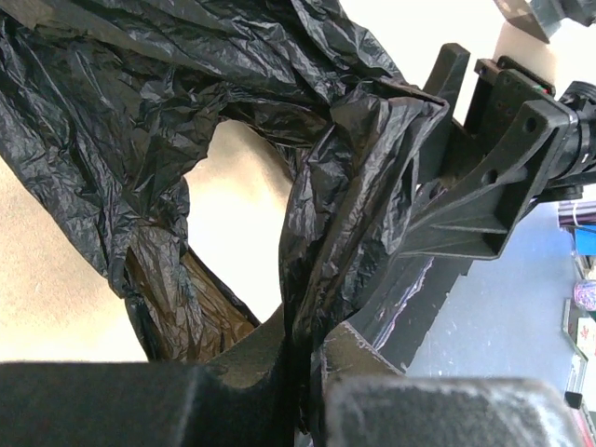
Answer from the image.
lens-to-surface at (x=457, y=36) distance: 513 mm
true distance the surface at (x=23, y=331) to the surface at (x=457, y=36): 551 mm
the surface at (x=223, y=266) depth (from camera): 267 mm
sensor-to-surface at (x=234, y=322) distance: 176 mm
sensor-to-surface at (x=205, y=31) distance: 160 mm
